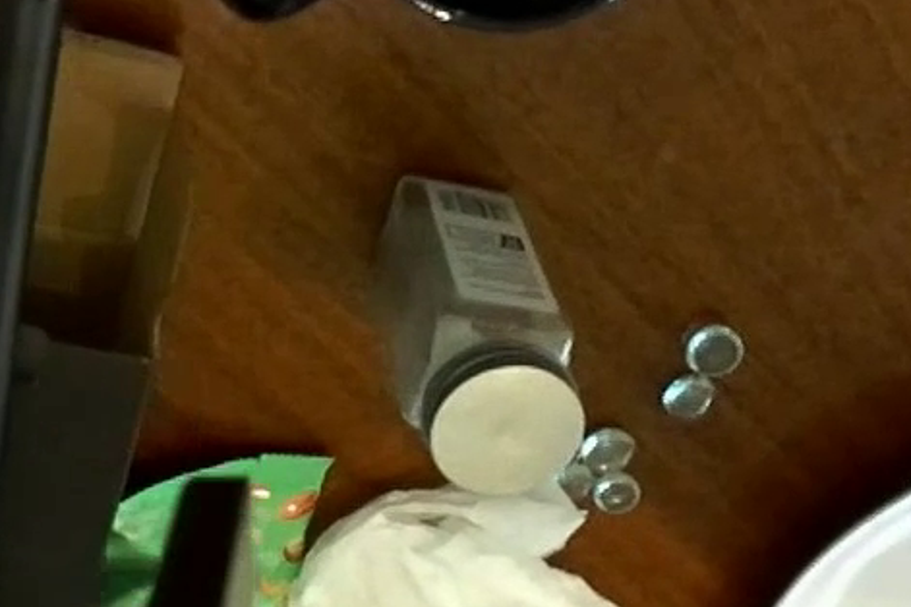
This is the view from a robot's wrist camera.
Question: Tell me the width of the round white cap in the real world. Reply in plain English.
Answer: Close to 4.1 cm.

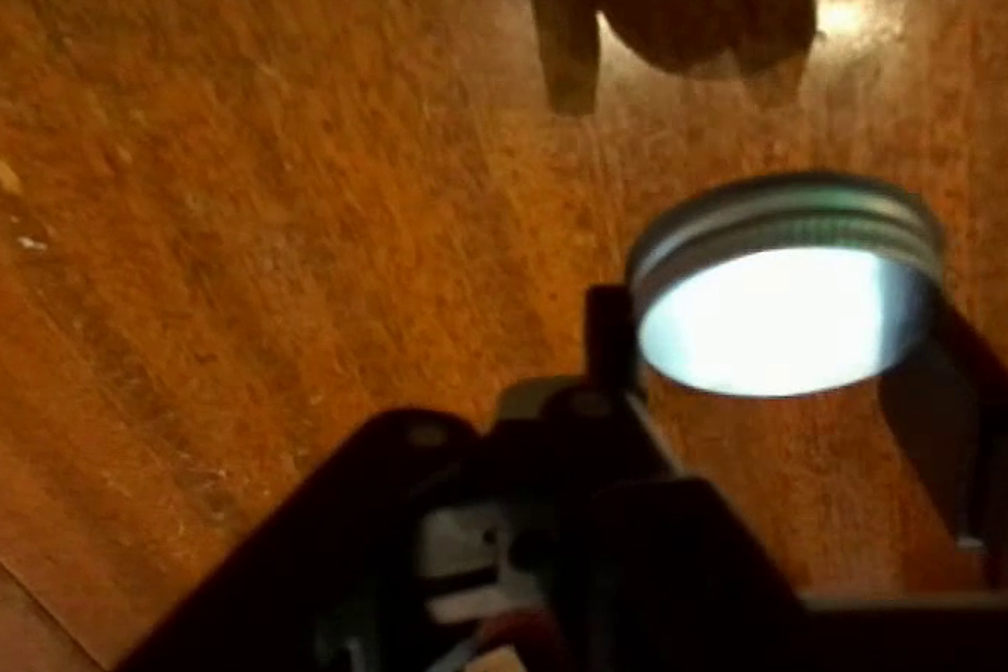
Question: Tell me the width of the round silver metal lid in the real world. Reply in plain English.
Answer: Close to 4.0 cm.

